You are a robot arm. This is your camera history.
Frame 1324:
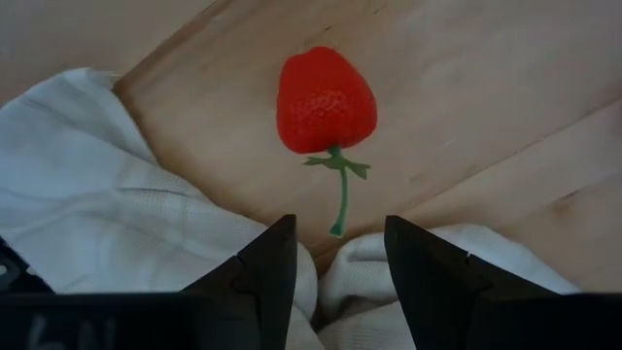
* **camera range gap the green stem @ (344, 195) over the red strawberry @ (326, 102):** 6.1 cm.
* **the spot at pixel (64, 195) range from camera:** 12.8 cm.
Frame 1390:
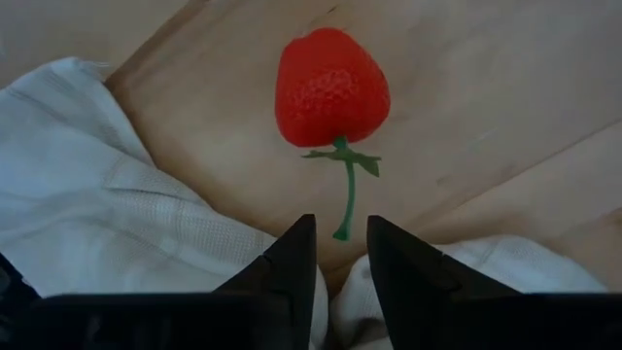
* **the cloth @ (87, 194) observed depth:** 12.3 cm.
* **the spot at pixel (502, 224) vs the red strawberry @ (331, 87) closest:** The red strawberry @ (331, 87).
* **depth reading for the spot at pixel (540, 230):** 16.1 cm.
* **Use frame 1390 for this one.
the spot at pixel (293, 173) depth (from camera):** 14.5 cm.
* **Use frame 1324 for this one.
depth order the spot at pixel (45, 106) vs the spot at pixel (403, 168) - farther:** The spot at pixel (403, 168).
